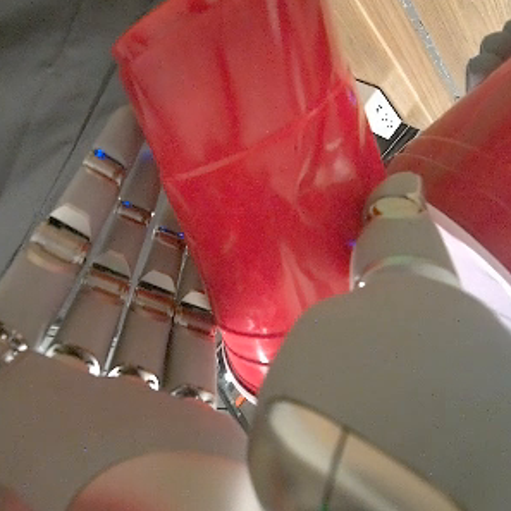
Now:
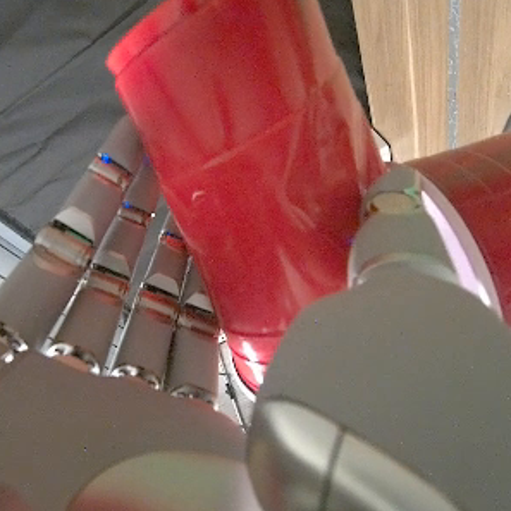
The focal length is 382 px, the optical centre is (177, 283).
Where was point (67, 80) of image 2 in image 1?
[66, 184]
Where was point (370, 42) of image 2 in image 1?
hidden
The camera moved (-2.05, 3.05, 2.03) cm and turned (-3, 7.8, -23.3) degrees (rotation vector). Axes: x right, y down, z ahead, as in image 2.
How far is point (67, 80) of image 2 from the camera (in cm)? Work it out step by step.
Match in image 1: (66, 184)
Lens distortion: small, but non-square pixels can throw off triangulation
Depth by eye ~ 70.0 cm
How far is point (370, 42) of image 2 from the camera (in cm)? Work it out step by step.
Match in image 1: hidden, so can't triangulate
Depth by eye ~ 69.6 cm
